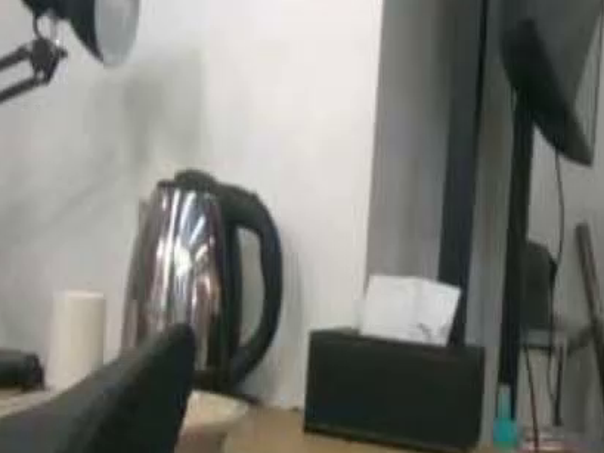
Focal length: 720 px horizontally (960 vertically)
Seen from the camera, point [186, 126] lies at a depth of 43.0 inches.
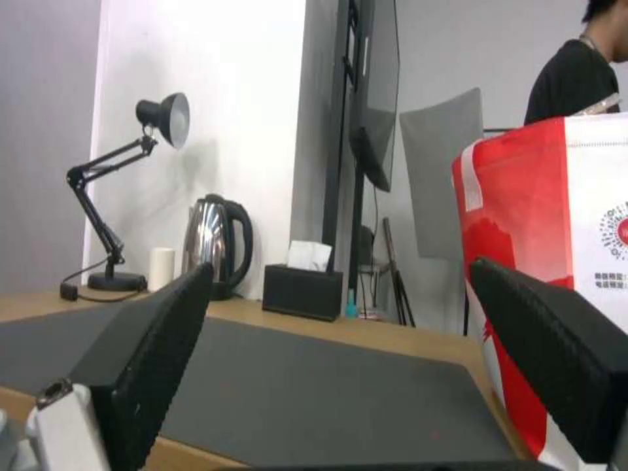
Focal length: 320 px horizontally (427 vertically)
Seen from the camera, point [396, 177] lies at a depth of 118.4 inches.
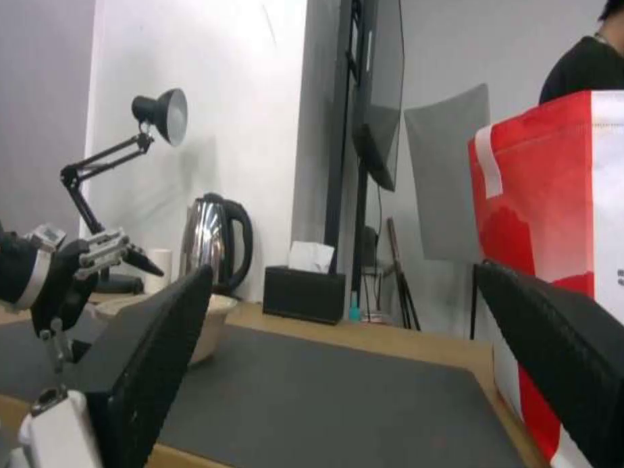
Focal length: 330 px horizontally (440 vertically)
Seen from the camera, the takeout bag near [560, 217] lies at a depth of 11.5 inches.
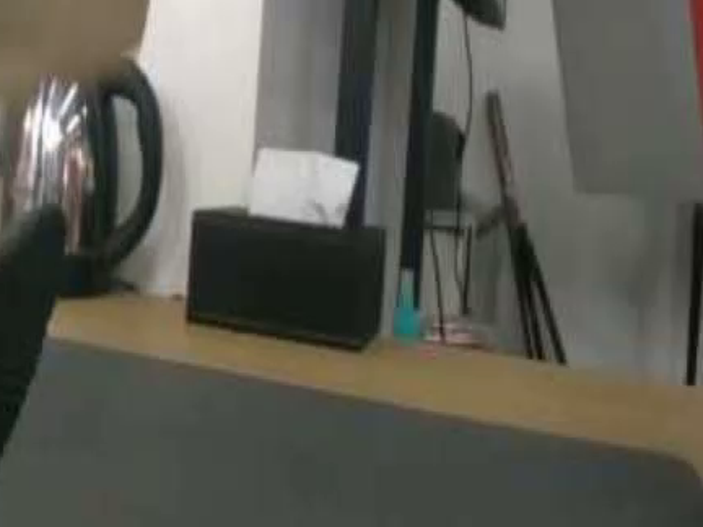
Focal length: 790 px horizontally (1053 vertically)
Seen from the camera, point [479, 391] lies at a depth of 29.2 inches.
